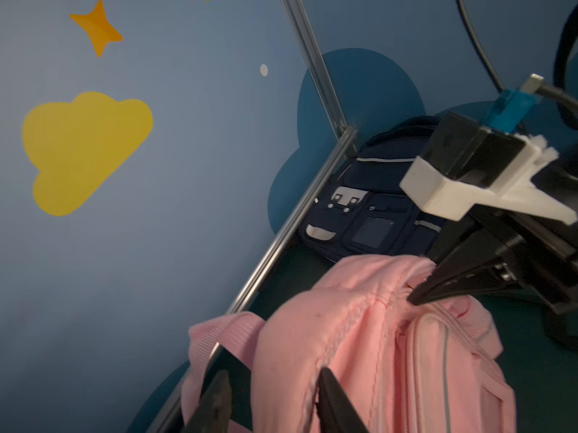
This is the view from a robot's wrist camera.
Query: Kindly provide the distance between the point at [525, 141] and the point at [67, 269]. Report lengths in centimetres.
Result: roughly 54.6 cm
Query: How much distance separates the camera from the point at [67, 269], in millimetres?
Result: roughly 373 mm
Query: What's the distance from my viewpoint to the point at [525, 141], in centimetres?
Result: roughly 11.3 cm
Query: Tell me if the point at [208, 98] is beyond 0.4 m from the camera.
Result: yes
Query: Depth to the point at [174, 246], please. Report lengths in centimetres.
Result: roughly 49.4 cm
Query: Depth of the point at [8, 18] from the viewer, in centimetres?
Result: roughly 28.6 cm
